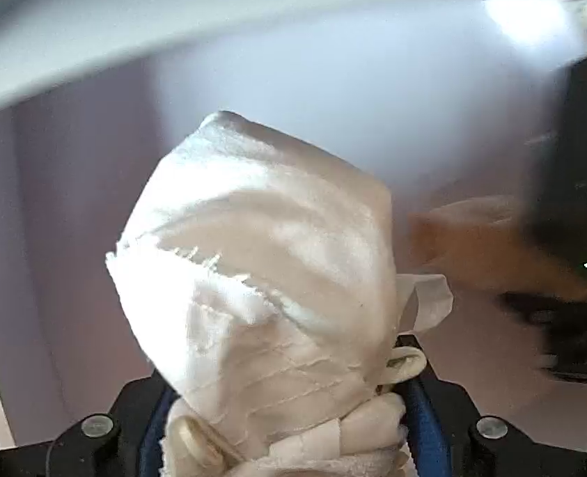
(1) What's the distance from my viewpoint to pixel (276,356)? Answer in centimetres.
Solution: Around 7.9 cm
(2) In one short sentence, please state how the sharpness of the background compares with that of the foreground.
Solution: The background is noticeably blurred, whereas the foreground is comparatively sharp.
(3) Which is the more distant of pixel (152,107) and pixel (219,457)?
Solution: Pixel (152,107)
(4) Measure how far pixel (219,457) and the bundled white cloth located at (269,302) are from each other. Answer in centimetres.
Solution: Around 3.3 cm
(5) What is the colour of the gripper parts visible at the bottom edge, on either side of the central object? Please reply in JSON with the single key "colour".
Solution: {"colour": "black"}
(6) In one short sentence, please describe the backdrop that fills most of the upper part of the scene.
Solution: The backdrop is a plain, smooth surface in pale greyish-purple tones.
